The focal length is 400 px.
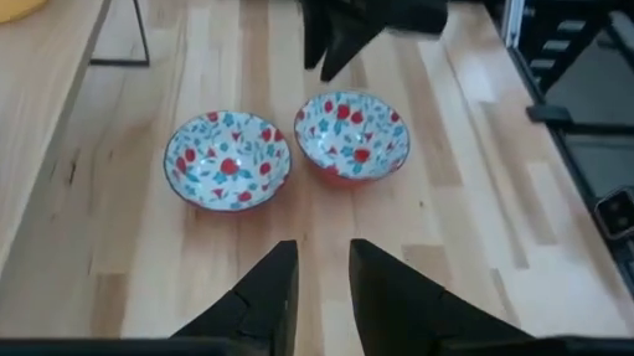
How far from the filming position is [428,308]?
0.224 ft

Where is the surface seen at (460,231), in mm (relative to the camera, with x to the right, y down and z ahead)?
(152, 57, 437)

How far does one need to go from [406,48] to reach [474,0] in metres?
0.196

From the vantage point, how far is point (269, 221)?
1.346 ft

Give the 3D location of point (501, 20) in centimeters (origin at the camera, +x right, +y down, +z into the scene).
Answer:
(29.3, -25.1, 66.4)

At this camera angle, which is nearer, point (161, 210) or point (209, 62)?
point (161, 210)

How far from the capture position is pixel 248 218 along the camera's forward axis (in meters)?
0.408

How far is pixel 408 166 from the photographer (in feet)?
1.567

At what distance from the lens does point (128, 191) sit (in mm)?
405

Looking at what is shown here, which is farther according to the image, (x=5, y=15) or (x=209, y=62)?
(x=209, y=62)

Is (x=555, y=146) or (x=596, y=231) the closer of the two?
(x=596, y=231)

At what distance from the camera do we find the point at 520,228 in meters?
0.449

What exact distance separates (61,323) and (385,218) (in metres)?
0.320

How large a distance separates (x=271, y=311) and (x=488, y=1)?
2.504ft

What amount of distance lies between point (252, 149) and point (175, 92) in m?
0.146

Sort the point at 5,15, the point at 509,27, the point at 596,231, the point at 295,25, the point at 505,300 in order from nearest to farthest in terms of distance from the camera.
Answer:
1. the point at 5,15
2. the point at 505,300
3. the point at 596,231
4. the point at 295,25
5. the point at 509,27

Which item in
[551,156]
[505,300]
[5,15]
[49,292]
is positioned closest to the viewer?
[5,15]

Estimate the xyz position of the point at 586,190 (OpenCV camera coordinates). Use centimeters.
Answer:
(31.5, 1.5, 49.0)

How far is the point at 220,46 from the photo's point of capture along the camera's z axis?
21.72 inches

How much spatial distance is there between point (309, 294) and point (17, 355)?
13.90 inches

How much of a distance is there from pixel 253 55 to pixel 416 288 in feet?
1.711

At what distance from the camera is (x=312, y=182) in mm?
444

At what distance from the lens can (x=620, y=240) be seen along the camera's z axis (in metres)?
0.437
